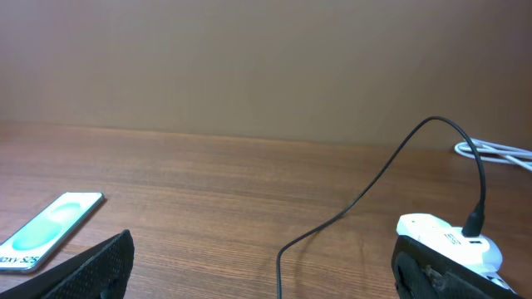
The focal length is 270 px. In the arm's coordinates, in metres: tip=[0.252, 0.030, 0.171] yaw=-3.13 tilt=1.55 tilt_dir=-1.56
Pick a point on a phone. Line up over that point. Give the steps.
Phone: pixel (27, 249)
Spot straight below the gripper: below the picture
Gap right in the picture ≈ -0.281 m
Gap up in the picture ≈ 0.164 m
Picture right, in the arm's axes = (cos(yaw), sin(yaw)) = (cos(-3.13), sin(-3.13)) = (-1.000, -0.012)
Picture up, in the arm's axes = (-sin(yaw), cos(yaw)) = (0.012, -1.000)
Move = gap right * picture right + gap up * picture up = -0.281 * (-1.000, -0.012) + 0.164 * (0.012, -1.000) = (0.283, -0.161) m
New position = tip + move = (0.252, 0.030) + (0.283, -0.161) = (0.535, -0.131) m
Distance to move = sqrt(0.283^2 + (-0.161)^2) = 0.326 m
Lined up already (within 0.02 m)? 0.326 >= 0.02, so no
